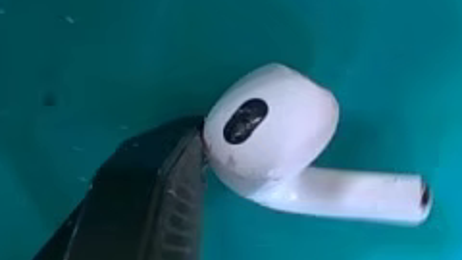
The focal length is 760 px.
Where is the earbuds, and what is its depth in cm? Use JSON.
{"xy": [276, 137], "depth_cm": 9.4}
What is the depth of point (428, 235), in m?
0.112
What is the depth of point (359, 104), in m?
0.110
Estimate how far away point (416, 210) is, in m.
0.102
